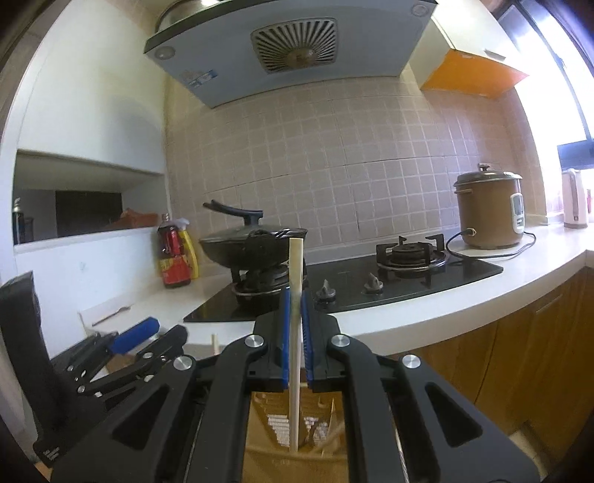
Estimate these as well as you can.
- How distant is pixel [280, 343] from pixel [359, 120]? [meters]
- 0.953 m
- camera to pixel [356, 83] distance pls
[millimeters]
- 798 mm
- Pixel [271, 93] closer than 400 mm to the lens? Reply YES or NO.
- NO
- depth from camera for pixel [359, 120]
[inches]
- 32.3 in
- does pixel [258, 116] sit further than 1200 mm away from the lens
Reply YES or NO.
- NO
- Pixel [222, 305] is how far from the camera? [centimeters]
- 52.0 cm
